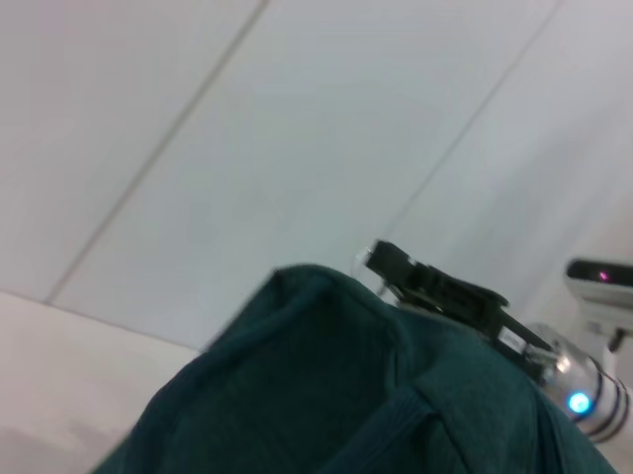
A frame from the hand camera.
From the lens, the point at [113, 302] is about 552mm away.
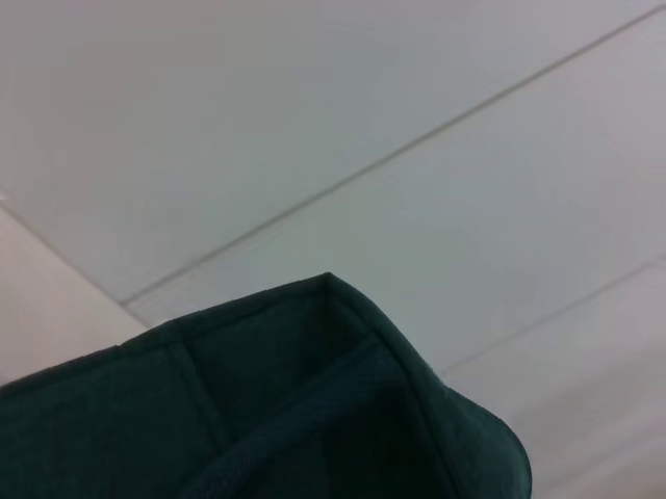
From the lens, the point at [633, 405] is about 1050mm away.
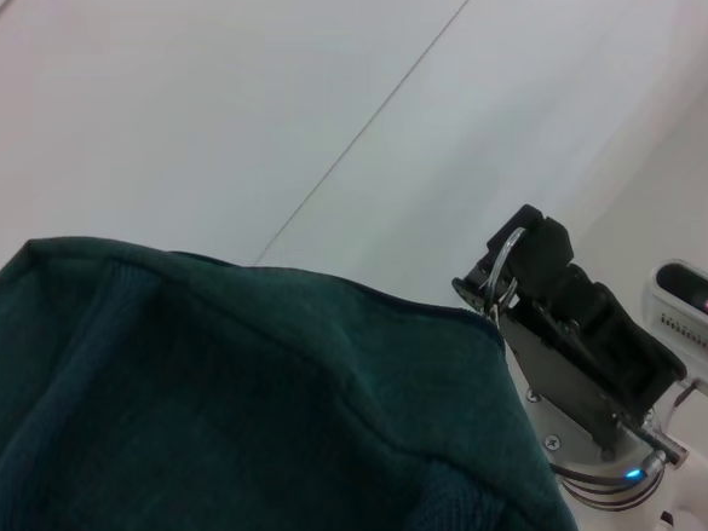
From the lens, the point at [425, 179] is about 878mm away.
